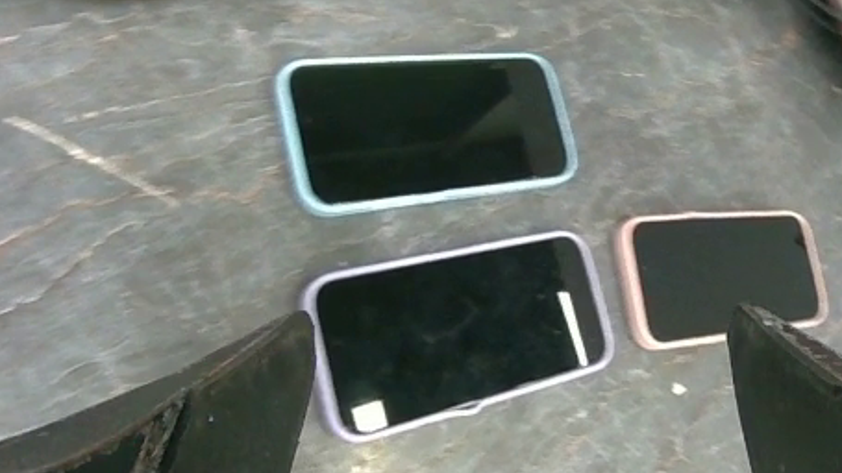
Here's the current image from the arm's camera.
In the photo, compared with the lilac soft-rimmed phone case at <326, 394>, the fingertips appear higher.
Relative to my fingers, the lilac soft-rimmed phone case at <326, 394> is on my left.
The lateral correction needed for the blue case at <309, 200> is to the left.
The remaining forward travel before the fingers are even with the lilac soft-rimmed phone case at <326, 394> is 66 mm.
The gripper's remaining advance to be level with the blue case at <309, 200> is 142 mm.
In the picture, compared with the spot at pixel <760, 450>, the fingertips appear higher.
